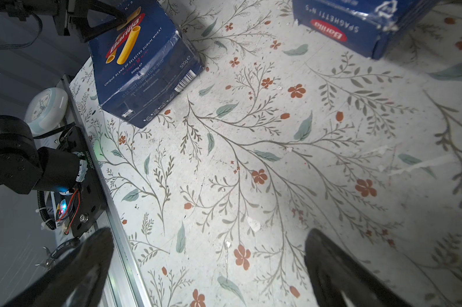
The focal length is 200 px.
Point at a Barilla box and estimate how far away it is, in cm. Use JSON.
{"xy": [145, 61], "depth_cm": 24.2}
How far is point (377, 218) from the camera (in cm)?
15.4
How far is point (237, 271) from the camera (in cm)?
18.7
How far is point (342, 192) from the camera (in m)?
0.169
